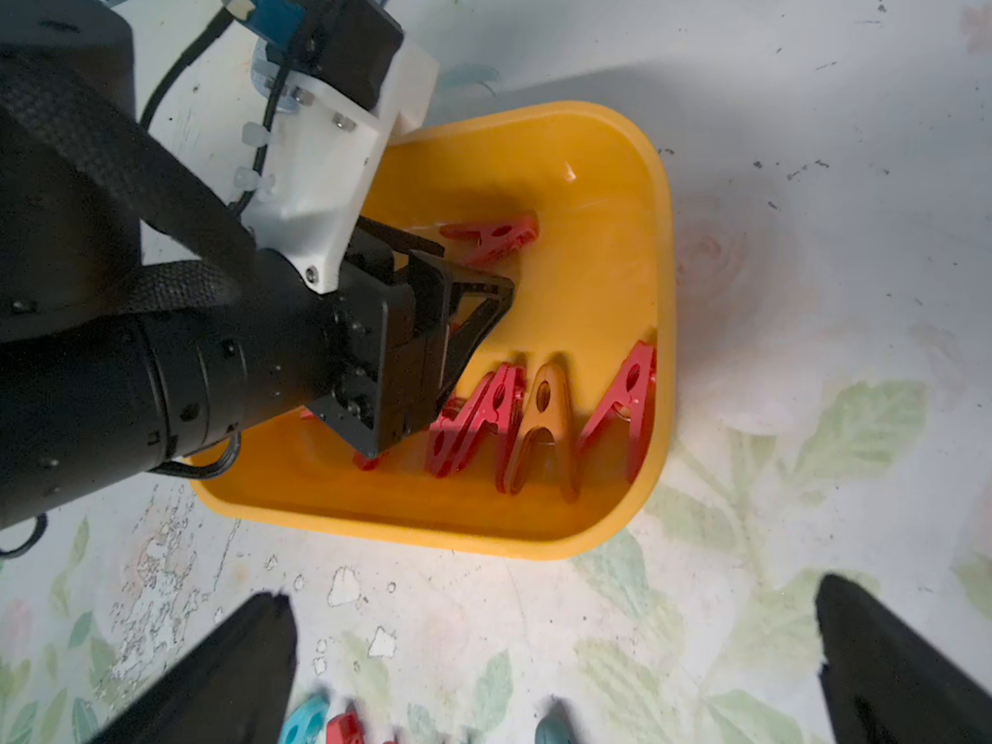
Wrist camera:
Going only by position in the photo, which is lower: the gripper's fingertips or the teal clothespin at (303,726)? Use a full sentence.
The teal clothespin at (303,726) is lower in the photo.
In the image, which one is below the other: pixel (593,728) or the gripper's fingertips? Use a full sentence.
In the image, pixel (593,728) is below the gripper's fingertips.
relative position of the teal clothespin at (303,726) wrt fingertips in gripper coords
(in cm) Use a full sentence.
The end effector reaches the teal clothespin at (303,726) with its fingertips after moving 11.8 cm to the left, 21.1 cm down and 9.0 cm forward.
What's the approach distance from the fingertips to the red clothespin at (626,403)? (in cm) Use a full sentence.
Along the tool axis, the red clothespin at (626,403) sits beyond the tool tip by 13.6 cm.
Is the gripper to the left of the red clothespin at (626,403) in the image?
yep
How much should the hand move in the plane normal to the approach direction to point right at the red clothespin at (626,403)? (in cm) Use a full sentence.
To center the red clothespin at (626,403) on the tool axis, the gripper moves 3.8 cm to the right and 6.0 cm down.
